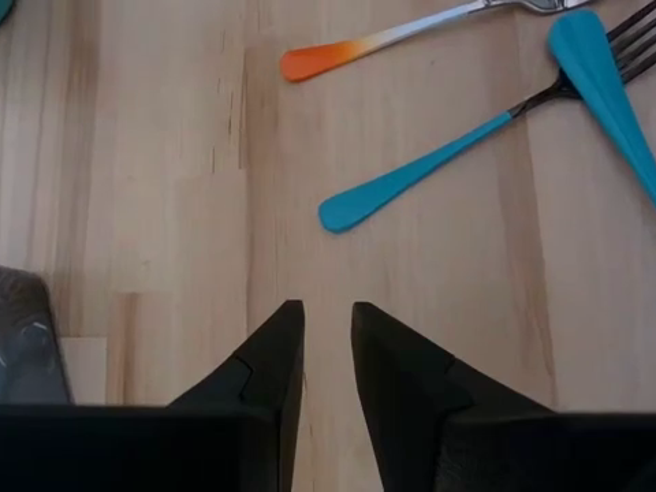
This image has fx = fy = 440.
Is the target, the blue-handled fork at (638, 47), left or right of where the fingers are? Right
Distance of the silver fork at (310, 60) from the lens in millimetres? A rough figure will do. 237 millimetres
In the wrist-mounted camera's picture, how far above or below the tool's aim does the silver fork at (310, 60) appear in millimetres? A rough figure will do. Up 70 millimetres
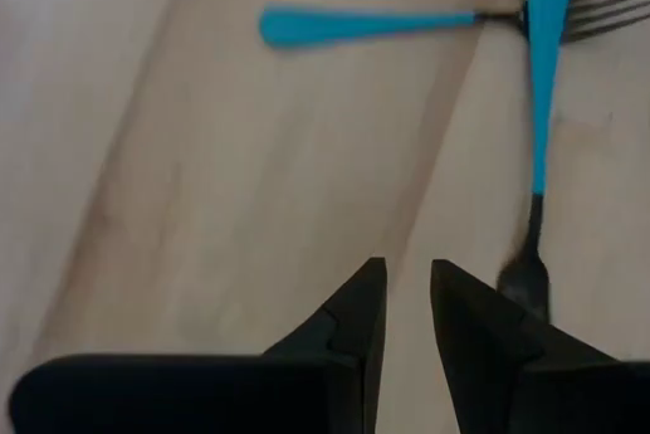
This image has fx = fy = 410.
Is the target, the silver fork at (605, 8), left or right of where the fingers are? Right
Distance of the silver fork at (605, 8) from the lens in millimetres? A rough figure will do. 198 millimetres
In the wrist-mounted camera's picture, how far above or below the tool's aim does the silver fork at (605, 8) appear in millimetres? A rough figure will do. Up 82 millimetres
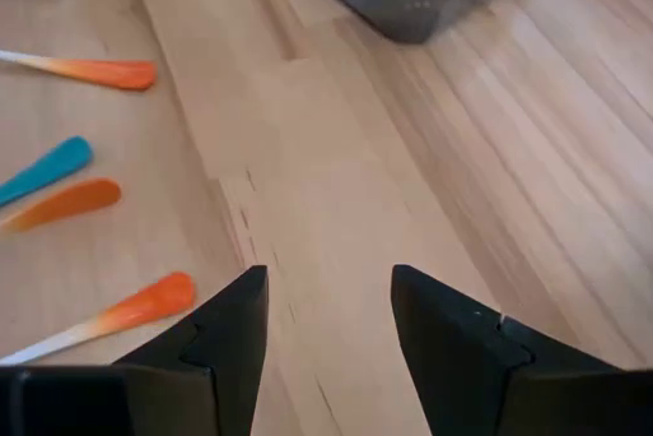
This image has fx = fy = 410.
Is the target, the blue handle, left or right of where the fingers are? Left
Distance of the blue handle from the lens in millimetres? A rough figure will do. 214 millimetres
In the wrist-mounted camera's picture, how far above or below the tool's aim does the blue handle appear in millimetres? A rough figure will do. Up 6 millimetres
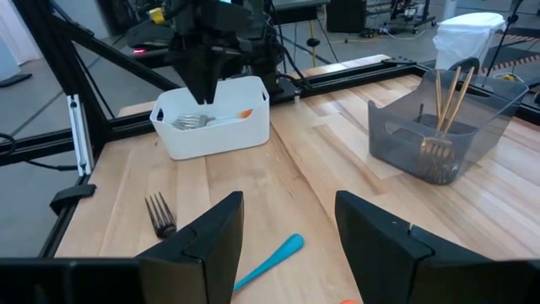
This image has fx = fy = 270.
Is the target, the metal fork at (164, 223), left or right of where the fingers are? Left
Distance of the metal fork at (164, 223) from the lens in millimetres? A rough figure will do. 346 millimetres
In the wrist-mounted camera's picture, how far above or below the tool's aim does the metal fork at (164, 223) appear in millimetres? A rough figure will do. Down 149 millimetres
